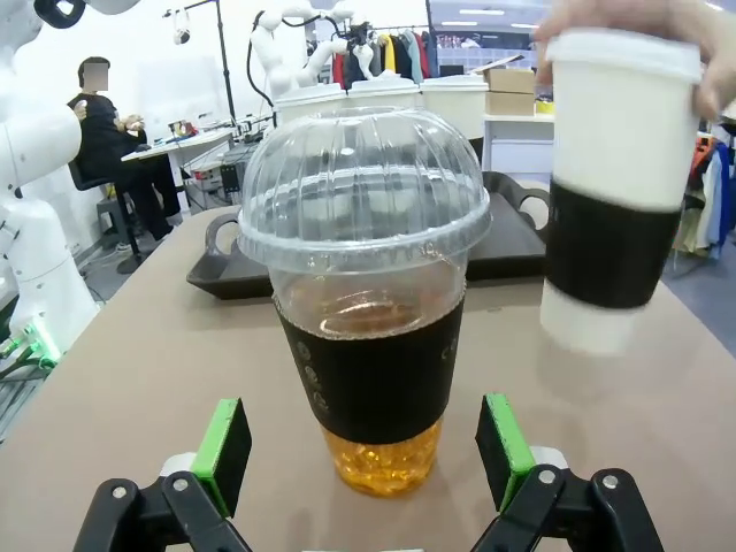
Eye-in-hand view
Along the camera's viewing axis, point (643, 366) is 25.4 cm out.
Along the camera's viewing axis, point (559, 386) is 25.2 cm out.
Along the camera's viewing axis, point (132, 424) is 25.0 cm out.
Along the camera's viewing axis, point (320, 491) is 20.4 cm out.
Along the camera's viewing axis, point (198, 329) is 35.2 cm out.
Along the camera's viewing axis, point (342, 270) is 11.4 cm out.
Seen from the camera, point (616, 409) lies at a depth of 22.5 cm.
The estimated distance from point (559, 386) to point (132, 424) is 29.5 cm.
